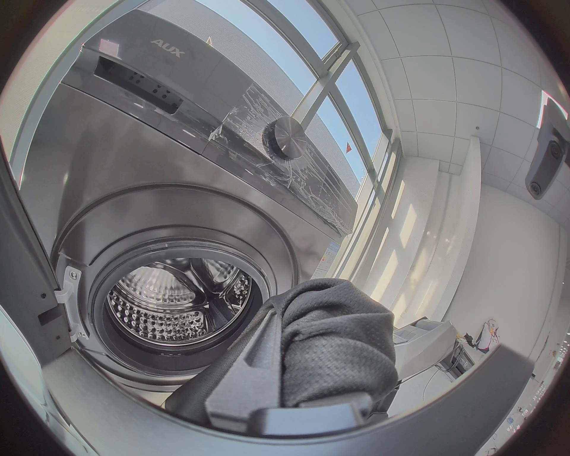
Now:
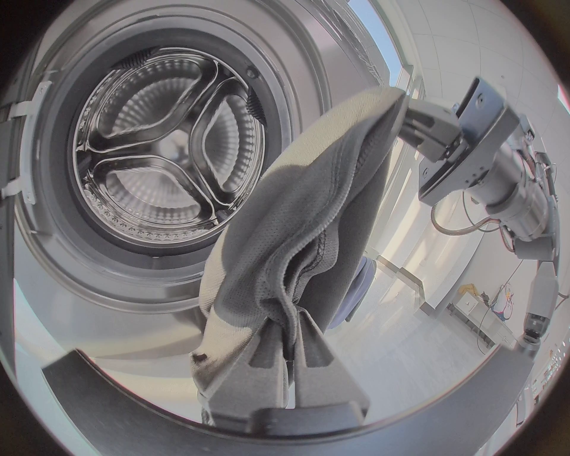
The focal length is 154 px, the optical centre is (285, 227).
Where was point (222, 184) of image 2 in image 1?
[214, 279]
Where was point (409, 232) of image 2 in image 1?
[388, 287]
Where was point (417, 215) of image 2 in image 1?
[395, 271]
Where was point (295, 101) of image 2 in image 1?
[273, 277]
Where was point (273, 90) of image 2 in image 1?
[257, 282]
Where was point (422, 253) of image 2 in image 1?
[402, 305]
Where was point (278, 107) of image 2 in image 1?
[260, 289]
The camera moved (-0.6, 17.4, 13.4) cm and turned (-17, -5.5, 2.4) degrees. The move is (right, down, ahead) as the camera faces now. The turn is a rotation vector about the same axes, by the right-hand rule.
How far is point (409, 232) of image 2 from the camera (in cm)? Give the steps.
Match in image 1: (388, 287)
Lens distortion: too large to triangulate
Estimated depth ≈ 180.8 cm
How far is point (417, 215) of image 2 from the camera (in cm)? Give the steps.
Match in image 1: (395, 271)
Lens distortion: too large to triangulate
Estimated depth ≈ 173.5 cm
